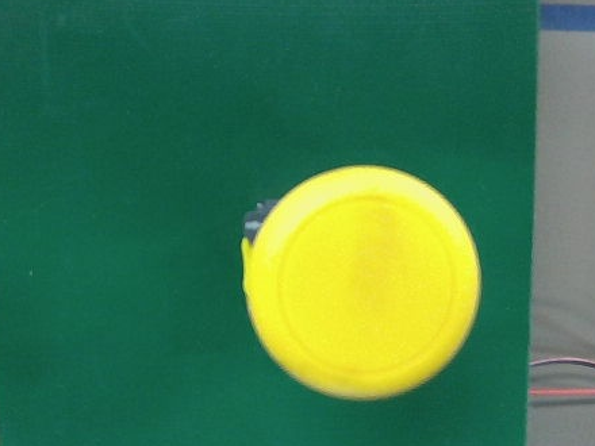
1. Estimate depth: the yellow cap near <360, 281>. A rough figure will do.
0.13 meters
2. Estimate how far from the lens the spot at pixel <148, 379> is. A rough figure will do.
0.17 meters
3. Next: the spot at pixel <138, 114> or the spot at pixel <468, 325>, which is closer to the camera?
The spot at pixel <468, 325>
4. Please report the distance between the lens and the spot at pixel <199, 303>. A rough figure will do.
0.17 meters
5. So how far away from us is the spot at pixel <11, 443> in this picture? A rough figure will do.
0.17 meters
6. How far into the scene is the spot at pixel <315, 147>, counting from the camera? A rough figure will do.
0.17 meters
